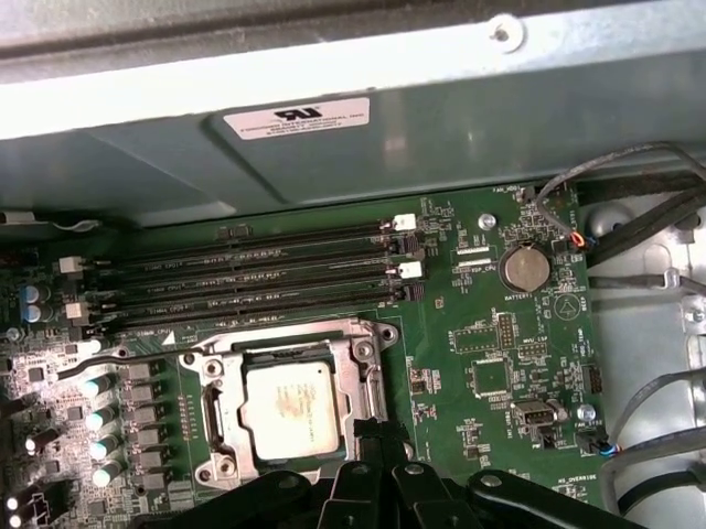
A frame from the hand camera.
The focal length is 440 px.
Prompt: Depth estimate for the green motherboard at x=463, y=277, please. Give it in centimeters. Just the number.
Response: 20.4

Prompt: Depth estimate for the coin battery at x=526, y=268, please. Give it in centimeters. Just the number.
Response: 19.7

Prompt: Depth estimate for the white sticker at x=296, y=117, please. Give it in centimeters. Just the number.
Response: 9.3

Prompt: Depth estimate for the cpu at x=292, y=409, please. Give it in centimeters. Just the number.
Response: 19.7

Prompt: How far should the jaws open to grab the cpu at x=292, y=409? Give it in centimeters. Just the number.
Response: 4.4

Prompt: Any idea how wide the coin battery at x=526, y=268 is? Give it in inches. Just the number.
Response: 0.9

